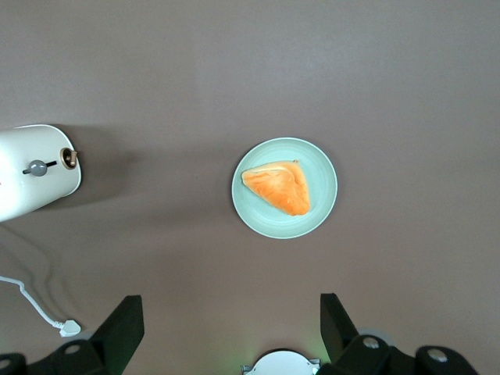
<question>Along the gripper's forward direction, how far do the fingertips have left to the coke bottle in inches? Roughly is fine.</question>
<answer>I don't see the coke bottle anywhere in the frame.</answer>
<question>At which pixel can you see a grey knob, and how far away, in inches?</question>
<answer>(37, 166), 17 in</answer>
